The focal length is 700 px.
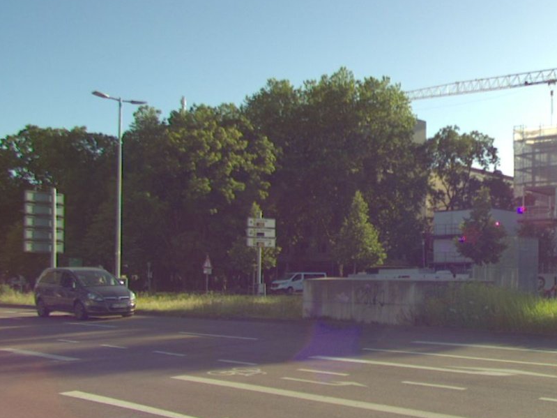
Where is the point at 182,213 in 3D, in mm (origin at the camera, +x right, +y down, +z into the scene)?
(-9111, 499, 70964)

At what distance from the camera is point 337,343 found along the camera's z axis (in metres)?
14.2

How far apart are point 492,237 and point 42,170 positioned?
58412 millimetres

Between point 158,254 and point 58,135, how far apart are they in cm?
1940

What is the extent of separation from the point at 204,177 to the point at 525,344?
55.8 m

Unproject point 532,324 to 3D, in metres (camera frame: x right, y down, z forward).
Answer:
(5.20, 2.27, 13.56)

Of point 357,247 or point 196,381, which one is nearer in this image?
point 196,381

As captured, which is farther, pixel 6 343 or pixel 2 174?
pixel 2 174

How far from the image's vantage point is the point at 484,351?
11923mm

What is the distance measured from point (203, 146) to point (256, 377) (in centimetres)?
5508

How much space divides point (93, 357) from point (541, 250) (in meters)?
42.6

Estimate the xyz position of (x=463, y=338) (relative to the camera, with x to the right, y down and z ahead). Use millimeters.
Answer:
(3946, 2663, 14293)

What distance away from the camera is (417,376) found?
30.8 feet

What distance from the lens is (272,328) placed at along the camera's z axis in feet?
60.4

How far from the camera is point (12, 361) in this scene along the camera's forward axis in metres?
12.8

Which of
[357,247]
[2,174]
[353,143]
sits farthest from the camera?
[2,174]

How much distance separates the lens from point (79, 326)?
21222 mm

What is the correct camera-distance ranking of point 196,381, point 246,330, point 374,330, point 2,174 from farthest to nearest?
point 2,174, point 246,330, point 374,330, point 196,381

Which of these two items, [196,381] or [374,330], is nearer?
[196,381]

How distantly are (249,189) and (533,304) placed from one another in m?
53.8

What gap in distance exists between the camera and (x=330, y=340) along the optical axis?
14.8 metres

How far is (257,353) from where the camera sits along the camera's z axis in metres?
12.9

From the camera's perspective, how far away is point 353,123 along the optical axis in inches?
3114
